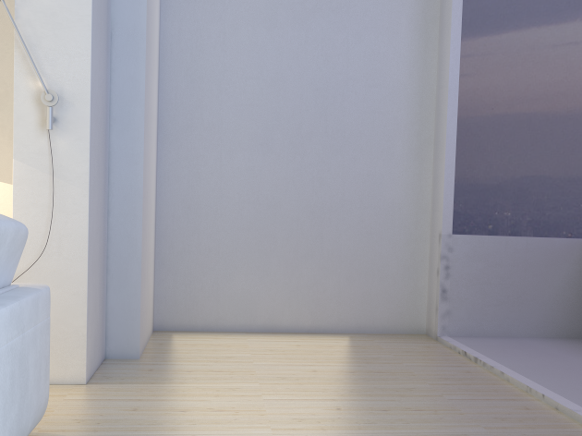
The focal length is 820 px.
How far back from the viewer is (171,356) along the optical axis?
16.2 feet

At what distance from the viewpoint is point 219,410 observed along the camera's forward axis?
3.59m

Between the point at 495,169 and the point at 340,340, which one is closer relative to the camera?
the point at 340,340

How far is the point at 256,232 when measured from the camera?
604cm

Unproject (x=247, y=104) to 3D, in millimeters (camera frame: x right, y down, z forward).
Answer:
(-312, -813, 6027)

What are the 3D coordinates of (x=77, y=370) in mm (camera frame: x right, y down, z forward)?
(-1045, 751, 4063)

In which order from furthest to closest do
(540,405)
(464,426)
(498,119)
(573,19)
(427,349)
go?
(498,119) > (573,19) > (427,349) > (540,405) > (464,426)

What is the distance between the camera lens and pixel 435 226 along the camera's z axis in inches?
237

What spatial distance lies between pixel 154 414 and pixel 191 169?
2764 millimetres

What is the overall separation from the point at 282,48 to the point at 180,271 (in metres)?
1.77

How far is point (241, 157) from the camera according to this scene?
602cm

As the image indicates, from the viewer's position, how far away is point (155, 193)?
231 inches

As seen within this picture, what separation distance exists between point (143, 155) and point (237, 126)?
1.34 meters

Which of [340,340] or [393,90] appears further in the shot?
[393,90]

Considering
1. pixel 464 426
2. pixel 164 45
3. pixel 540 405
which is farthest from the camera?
pixel 164 45

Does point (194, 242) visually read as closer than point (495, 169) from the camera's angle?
Yes

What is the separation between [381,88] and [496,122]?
3.68 metres

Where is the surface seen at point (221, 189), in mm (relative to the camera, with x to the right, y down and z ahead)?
(-501, -201, 6015)

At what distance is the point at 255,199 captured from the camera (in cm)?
604

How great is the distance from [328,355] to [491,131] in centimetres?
514

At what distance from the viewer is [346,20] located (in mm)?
6092

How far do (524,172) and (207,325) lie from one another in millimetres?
4656

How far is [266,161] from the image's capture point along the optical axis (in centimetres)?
604
